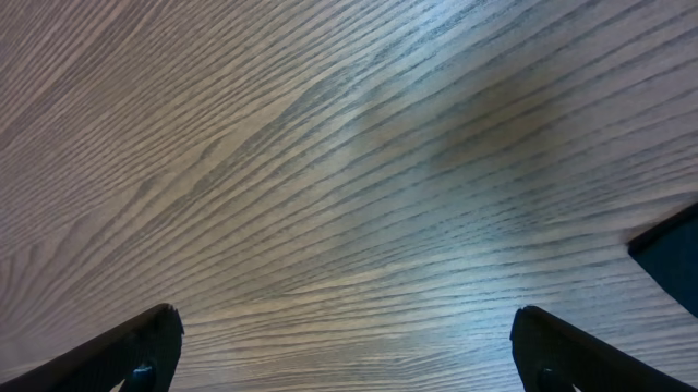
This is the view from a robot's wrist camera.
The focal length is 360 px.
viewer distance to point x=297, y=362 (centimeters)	29
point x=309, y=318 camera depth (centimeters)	26
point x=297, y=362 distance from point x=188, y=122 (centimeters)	20
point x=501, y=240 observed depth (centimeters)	20
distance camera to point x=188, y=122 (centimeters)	24
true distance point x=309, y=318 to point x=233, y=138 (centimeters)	14
